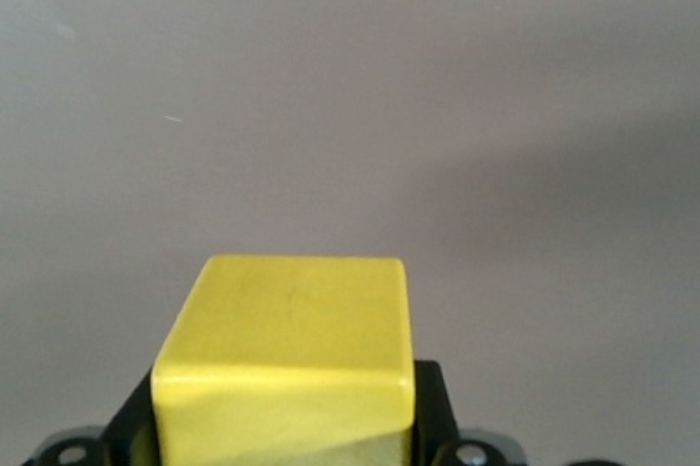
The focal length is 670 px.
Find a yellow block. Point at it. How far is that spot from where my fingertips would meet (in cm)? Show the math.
Where the fingertips would meet: at (299, 397), depth ≈ 16.4 cm
Yellow block: at (283, 368), depth ≈ 13.0 cm
Ahead = object depth - fingertip depth = 13.0 - 16.4 = -3.4 cm
Right of the fingertips ≈ -0.1 cm
Down from the fingertips ≈ -1.8 cm
Total distance = √(ahead² + right² + down²) = √((-3.4)² + (-0.1)² + (-1.8)²) = 3.8 cm
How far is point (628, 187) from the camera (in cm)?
36.3
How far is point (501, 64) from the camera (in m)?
0.345
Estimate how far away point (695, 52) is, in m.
0.346
